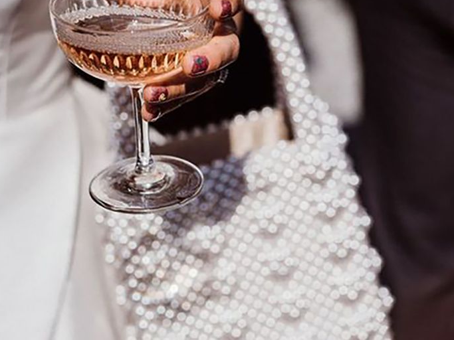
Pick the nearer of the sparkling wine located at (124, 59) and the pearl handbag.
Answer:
The sparkling wine, it seems.
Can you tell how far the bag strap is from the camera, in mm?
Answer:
About 941 millimeters.
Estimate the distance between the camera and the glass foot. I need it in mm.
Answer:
Its depth is about 883 millimeters.
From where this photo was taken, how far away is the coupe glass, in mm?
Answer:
Close to 807 millimeters.
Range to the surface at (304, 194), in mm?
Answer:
942 millimeters, roughly.
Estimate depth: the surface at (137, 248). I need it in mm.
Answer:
908 millimeters, roughly.
